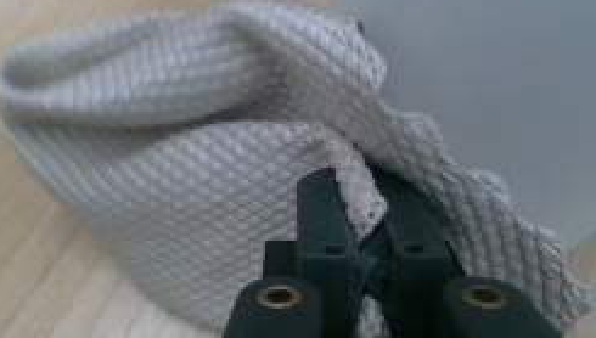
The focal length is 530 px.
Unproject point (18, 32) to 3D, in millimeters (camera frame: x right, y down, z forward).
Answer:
(-94, -46, 178)

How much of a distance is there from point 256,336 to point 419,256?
0.03 m

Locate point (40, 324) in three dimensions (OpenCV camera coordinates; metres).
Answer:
(-0.068, 0.041, 0.138)

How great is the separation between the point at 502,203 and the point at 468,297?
0.081 feet

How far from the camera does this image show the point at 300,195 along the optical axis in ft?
0.31

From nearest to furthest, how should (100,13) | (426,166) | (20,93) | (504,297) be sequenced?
(504,297) → (426,166) → (20,93) → (100,13)

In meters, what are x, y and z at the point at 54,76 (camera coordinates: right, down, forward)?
(-0.059, -0.022, 0.127)

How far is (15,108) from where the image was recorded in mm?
117

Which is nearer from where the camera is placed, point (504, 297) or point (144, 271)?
point (504, 297)

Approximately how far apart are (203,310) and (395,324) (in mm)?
61

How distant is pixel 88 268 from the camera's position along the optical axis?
145mm

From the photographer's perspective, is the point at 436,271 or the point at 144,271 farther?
the point at 144,271

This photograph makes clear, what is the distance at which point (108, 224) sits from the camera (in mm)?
122

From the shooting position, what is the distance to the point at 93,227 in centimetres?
12.8

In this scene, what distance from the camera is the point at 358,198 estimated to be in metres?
0.09

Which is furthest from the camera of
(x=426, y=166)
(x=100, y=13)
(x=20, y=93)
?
(x=100, y=13)

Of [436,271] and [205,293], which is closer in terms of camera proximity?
[436,271]

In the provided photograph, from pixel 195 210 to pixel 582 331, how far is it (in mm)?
114

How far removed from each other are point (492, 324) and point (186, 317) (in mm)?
91

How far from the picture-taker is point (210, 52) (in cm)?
10.1

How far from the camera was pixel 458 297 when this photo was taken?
0.07 metres

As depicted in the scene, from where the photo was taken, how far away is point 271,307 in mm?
69
